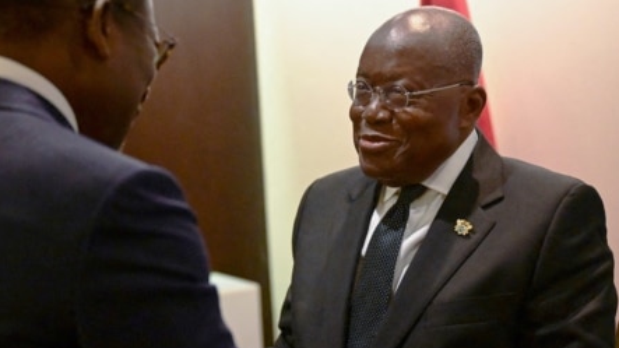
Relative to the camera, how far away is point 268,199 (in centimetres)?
460

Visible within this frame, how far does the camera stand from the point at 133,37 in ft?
4.00

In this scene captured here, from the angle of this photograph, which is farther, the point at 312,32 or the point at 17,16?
the point at 312,32

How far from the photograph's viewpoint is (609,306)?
1.83m

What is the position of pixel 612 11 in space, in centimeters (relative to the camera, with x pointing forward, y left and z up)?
(314, -99, 53)

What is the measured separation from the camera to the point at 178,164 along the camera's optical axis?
4370 mm

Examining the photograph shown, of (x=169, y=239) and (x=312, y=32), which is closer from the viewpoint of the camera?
(x=169, y=239)

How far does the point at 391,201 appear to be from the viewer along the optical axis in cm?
207

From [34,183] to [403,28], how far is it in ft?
3.67

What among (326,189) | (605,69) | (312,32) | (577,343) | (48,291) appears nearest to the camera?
(48,291)

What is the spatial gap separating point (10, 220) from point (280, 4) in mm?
3457

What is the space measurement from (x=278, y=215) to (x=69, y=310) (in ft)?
11.6

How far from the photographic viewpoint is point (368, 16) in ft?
13.4

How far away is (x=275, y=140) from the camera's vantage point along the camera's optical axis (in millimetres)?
4539

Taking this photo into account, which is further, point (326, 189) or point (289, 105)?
point (289, 105)

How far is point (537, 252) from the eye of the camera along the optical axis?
184 cm

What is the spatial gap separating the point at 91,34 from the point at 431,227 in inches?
38.0

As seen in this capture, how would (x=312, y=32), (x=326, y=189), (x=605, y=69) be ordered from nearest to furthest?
1. (x=326, y=189)
2. (x=605, y=69)
3. (x=312, y=32)

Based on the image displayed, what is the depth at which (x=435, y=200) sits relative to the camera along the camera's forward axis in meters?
2.02

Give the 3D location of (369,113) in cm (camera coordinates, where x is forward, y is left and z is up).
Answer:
(201, -13, 13)

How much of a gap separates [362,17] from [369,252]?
88.7 inches

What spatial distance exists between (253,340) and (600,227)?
8.94 feet

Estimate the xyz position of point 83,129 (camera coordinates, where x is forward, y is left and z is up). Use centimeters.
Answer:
(123, 29, 6)
